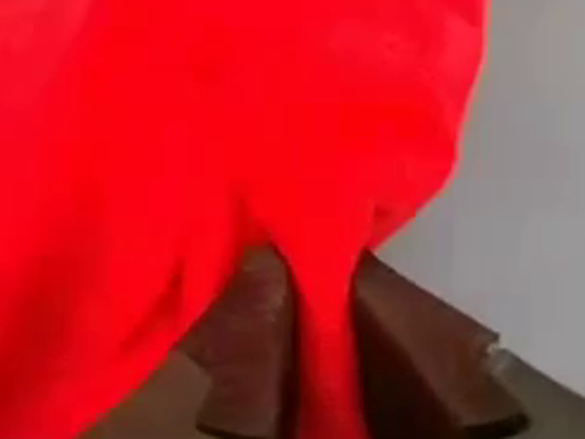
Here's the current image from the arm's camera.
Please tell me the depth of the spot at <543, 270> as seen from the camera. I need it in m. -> 0.162
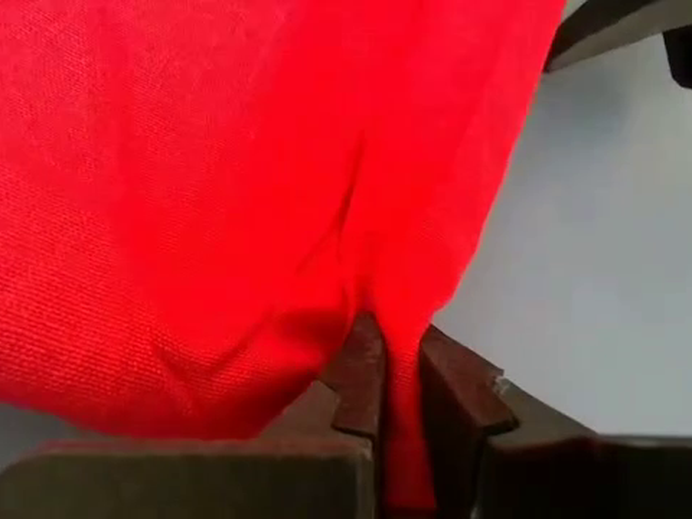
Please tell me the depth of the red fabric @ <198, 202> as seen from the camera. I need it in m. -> 0.109
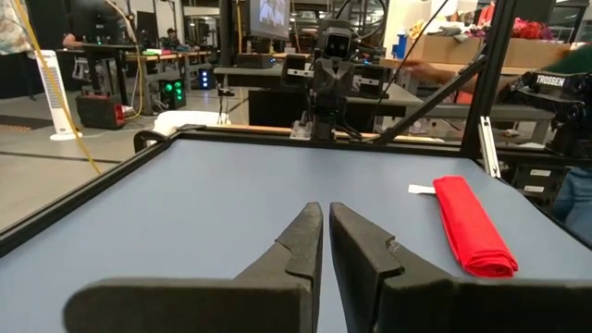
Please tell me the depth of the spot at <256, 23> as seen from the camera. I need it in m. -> 1.146
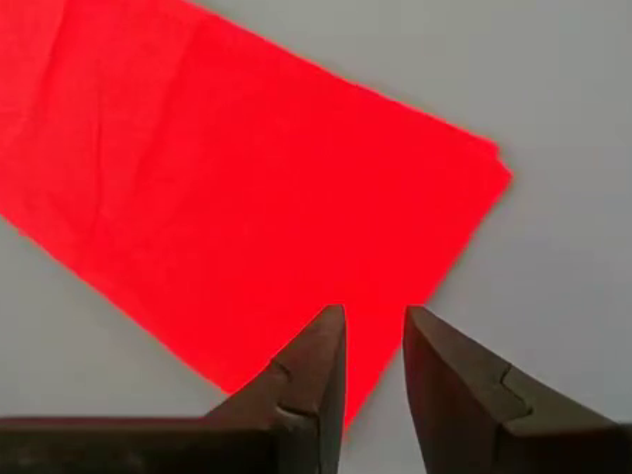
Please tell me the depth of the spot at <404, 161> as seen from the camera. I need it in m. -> 0.268
